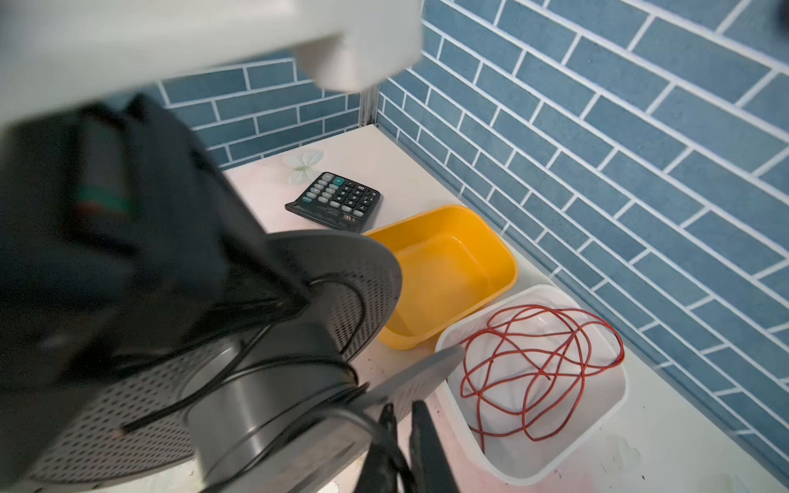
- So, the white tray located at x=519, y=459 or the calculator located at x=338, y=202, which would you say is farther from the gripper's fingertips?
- the calculator
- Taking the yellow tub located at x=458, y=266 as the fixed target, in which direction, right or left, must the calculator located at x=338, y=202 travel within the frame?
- right
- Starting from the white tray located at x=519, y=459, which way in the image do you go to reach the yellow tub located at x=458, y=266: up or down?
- up
